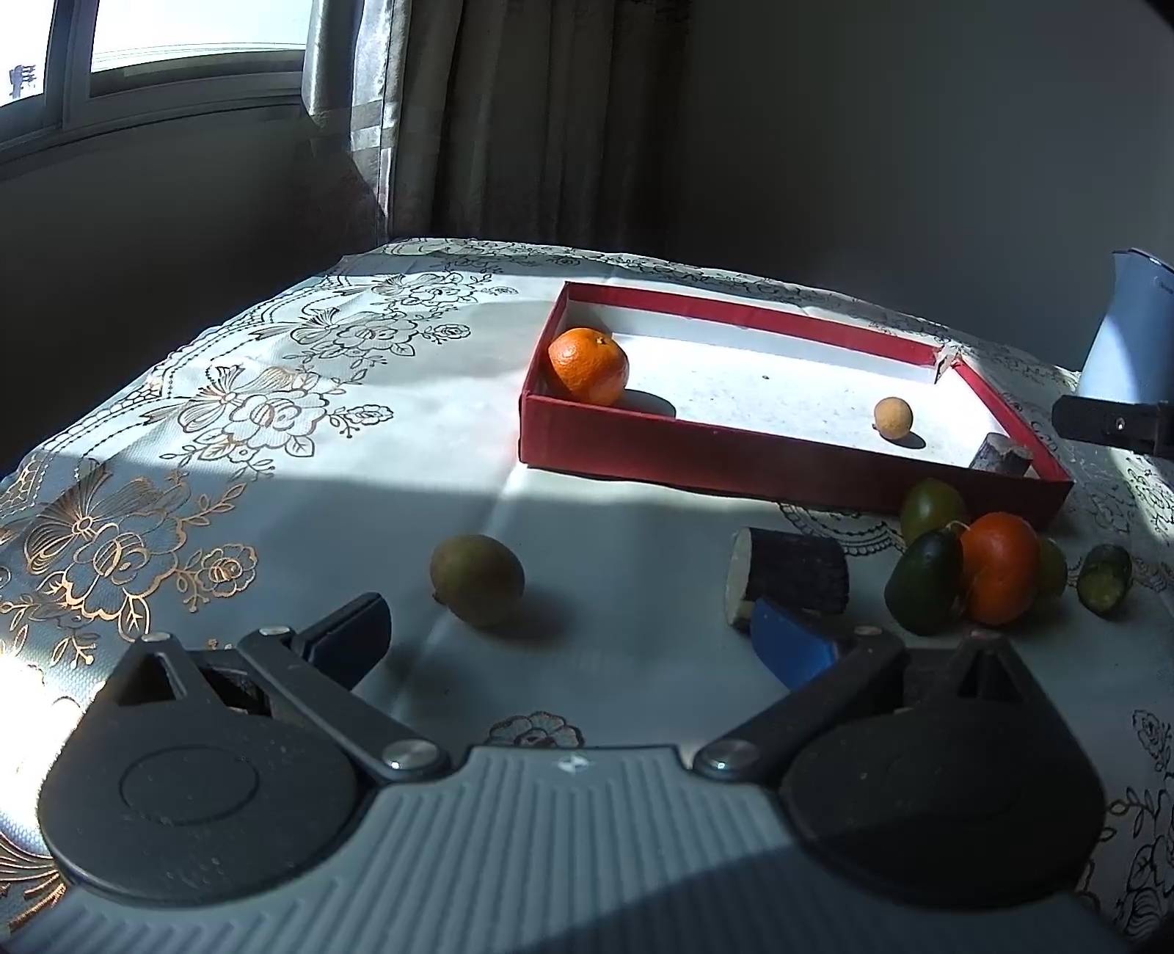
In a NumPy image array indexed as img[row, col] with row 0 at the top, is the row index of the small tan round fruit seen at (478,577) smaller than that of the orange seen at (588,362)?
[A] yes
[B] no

[B] no

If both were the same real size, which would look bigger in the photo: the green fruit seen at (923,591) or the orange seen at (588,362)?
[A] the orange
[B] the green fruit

[B] the green fruit

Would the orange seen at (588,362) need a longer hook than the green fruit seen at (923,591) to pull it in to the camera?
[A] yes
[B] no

[A] yes

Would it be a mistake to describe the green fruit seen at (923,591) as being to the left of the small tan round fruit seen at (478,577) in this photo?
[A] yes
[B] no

[A] yes

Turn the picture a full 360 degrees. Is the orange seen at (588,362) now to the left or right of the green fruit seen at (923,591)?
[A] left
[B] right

[A] left

